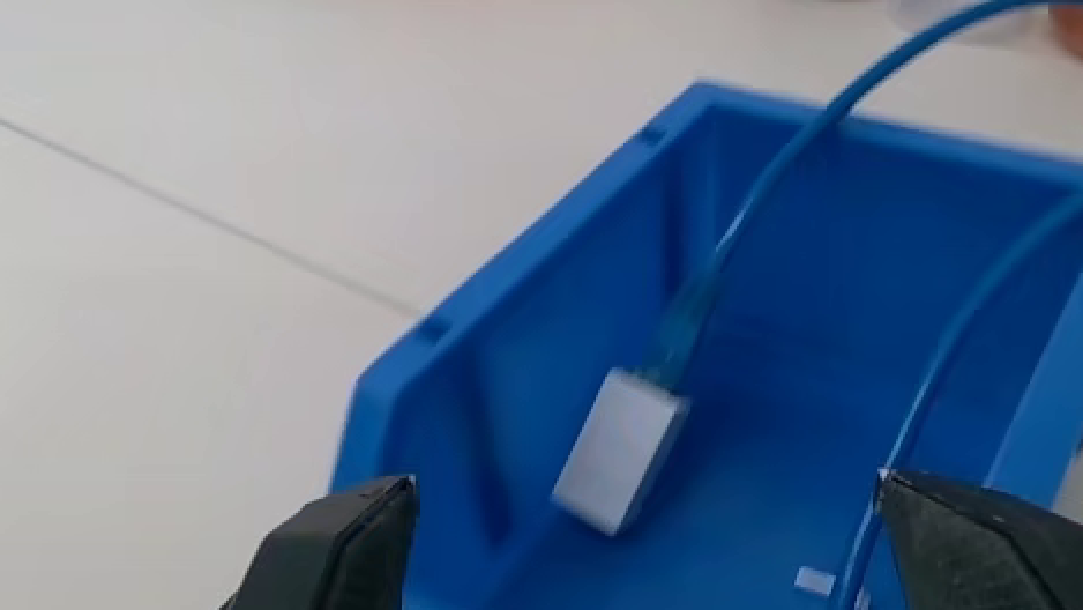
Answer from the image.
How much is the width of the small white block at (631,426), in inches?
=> Around 0.8 in across.
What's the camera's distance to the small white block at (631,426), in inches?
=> Its depth is about 8.9 in.
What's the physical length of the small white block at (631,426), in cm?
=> Probably 3.8 cm.
